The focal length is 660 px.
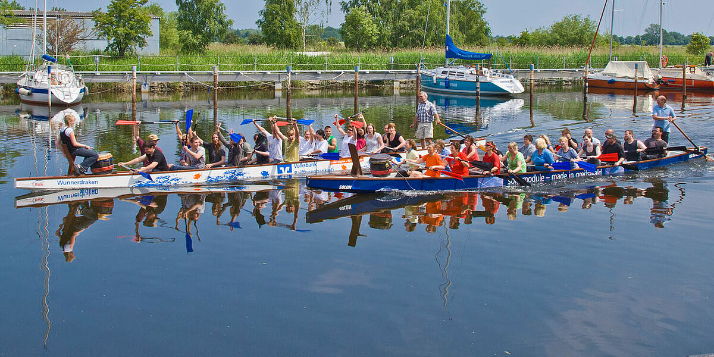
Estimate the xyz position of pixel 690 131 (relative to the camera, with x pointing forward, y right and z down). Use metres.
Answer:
(25.23, 12.71, -1.80)

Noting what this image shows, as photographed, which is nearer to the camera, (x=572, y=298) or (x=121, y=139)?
(x=572, y=298)

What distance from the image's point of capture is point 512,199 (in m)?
14.2

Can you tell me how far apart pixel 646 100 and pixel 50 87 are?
3427 cm

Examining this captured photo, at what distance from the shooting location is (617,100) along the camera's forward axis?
40.9m

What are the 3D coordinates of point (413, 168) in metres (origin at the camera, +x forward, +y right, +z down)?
(15.49, 1.32, -0.24)

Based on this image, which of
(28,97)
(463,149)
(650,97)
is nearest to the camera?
(463,149)

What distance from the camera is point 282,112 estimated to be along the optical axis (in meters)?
33.5

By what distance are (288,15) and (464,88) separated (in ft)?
60.8

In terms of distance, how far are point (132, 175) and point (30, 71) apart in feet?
88.5

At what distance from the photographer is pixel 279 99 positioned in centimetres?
4125

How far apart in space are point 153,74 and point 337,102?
11805mm

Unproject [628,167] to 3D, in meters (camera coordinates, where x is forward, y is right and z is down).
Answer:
(16.27, 6.67, -0.27)

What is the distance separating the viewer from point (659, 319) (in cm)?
787

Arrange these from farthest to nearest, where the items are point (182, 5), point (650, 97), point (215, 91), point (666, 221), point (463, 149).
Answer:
point (182, 5)
point (650, 97)
point (215, 91)
point (463, 149)
point (666, 221)

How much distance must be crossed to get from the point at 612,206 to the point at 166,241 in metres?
8.65

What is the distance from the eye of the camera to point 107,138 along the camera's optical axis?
23.9m

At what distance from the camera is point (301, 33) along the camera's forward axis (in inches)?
2233

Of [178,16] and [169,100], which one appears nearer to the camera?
[169,100]

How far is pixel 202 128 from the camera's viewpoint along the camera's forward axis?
91.1 feet

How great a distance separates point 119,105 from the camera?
37.2 metres

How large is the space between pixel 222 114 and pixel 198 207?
64.7 ft
